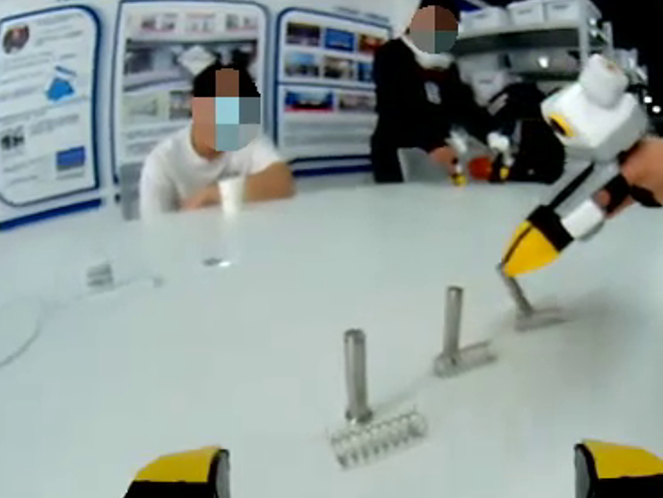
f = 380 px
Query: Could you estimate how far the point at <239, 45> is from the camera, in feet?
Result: 6.7
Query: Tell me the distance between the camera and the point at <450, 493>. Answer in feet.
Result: 0.5
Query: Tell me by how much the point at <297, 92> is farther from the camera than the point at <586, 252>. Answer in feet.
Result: 5.9
